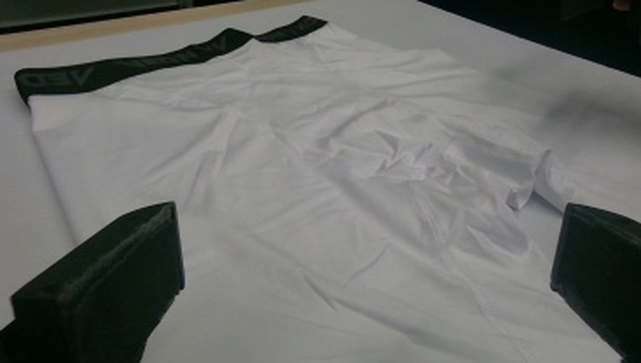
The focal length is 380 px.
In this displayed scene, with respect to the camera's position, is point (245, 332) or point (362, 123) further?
point (362, 123)

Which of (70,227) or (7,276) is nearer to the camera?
(7,276)

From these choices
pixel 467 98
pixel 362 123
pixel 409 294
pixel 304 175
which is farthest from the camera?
pixel 467 98

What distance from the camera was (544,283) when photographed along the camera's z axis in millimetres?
198

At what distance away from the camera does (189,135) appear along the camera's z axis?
264 mm

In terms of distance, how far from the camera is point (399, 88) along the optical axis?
365 mm

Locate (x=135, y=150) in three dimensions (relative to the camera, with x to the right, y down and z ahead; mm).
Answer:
(-118, -19, 245)

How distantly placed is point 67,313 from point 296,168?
0.202 metres

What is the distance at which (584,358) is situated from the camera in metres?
0.169

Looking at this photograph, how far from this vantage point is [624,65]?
51.3cm

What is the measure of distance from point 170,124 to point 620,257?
264 millimetres

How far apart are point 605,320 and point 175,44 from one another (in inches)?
15.91

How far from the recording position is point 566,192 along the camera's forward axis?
0.835ft

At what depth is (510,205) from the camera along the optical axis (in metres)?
0.240

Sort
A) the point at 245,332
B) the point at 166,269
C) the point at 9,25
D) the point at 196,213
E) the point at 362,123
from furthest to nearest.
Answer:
the point at 9,25 → the point at 362,123 → the point at 196,213 → the point at 245,332 → the point at 166,269

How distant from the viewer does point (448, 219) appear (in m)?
0.223

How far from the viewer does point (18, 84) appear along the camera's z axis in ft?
0.883

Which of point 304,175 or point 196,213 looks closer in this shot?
point 196,213

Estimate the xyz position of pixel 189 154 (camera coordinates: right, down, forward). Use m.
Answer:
(-0.085, -0.018, 0.248)

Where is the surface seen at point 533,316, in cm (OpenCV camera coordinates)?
(10.6, 6.7, 18.3)

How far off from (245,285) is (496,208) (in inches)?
5.89

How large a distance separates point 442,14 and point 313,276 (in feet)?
1.773

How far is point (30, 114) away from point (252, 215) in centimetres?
17.8
